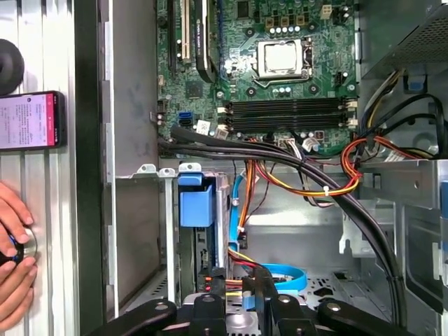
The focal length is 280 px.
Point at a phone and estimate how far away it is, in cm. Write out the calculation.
Pixel: (28, 119)
Edge pixels: (31, 92), (34, 149)
Span in the image = √((34 − 31)² + (149 − 92)²) = 57 px
Actual span ≈ 8.1 cm
Depth = focal length × actual span ÷ span in the image = 280 × 8.1 ÷ 57 = 39.8 cm
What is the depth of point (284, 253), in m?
0.35
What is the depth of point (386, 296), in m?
0.27
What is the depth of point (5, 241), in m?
0.36
